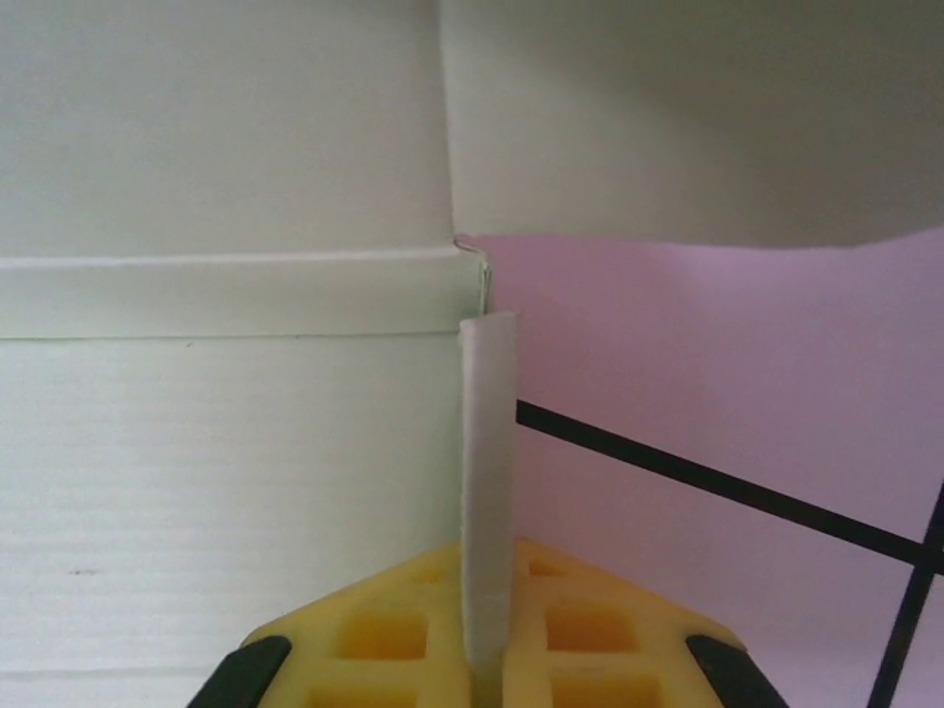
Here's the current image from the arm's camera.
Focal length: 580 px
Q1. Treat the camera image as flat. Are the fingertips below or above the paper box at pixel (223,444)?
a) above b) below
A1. b

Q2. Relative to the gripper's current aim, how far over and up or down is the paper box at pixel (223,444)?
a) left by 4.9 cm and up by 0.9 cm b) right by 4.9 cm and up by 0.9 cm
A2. a

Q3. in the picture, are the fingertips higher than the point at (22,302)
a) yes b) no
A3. b

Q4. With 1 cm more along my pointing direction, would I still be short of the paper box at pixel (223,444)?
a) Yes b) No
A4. a

